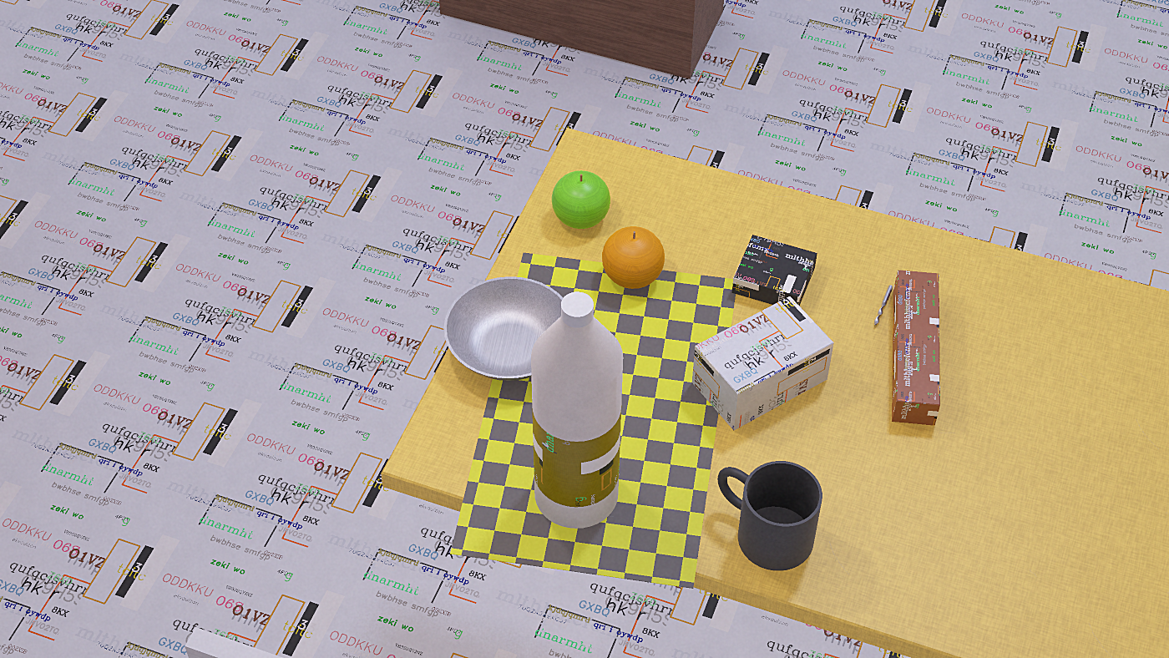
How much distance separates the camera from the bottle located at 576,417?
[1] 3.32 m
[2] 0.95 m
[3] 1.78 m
[3] 1.78 m
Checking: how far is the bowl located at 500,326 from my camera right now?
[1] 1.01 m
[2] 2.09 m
[2] 2.09 m
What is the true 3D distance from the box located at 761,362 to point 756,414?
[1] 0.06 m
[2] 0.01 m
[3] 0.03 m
[1] 0.06 m
